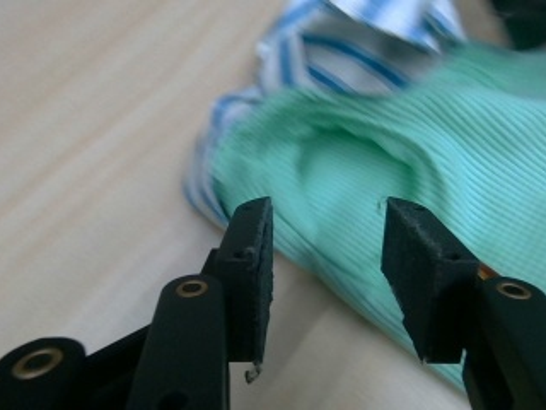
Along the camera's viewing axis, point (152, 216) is 6.0 in out.
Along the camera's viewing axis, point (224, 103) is 6.2 in out.
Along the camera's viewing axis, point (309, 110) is 5.6 in out.
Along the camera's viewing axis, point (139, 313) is 5.5 in out.
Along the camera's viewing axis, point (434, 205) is 5.1 in out.
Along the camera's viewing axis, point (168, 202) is 6.1 in out.
